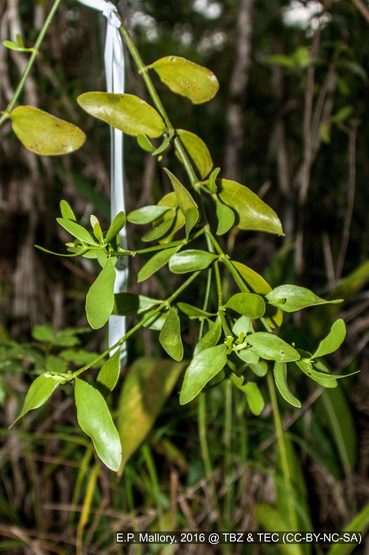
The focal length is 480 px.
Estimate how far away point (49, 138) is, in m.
0.301
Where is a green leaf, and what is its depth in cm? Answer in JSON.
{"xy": [144, 398], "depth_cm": 51.5}
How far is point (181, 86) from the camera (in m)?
0.300
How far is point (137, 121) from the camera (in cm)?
28.5
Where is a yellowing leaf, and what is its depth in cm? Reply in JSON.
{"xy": [123, 113], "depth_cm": 28.2}
